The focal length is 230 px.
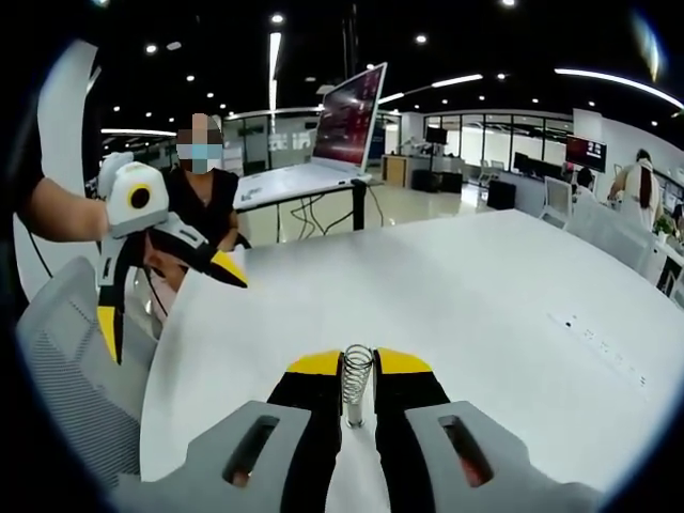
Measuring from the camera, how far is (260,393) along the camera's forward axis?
185 mm

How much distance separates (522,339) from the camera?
0.224 m

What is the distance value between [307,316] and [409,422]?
0.264 metres

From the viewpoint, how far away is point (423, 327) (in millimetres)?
272

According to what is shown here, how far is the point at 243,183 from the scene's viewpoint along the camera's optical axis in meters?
0.500

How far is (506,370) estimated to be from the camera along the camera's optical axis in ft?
0.621

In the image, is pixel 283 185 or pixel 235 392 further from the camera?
pixel 283 185

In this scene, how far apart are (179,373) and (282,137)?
5826 millimetres

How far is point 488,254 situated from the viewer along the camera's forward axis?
0.448 meters

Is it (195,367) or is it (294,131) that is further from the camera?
(294,131)

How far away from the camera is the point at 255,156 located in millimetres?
4956

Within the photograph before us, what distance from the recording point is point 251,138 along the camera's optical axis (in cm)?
477.8

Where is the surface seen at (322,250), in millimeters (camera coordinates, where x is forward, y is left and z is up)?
(490, 61, 6)

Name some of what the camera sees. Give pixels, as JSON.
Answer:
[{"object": "spring", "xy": [357, 382]}]

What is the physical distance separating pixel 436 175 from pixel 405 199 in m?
1.140

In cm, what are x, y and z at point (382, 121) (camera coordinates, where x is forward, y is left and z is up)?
(520.6, -82.7, 347.5)

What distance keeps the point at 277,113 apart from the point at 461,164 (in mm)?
4732

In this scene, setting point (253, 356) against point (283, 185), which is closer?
point (253, 356)
